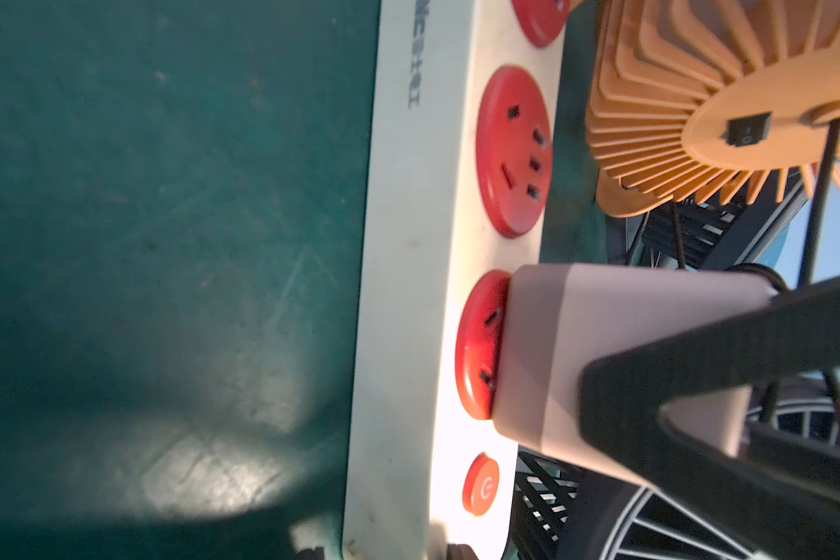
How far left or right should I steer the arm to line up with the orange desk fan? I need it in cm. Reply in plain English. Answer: 10.0 cm right, approximately.
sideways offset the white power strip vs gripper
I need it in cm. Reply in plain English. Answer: About 1.2 cm right.
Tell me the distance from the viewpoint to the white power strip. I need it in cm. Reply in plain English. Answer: It's roughly 7.4 cm from the lens.
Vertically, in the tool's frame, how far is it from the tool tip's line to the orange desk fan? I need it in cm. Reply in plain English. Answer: About 10.2 cm up.
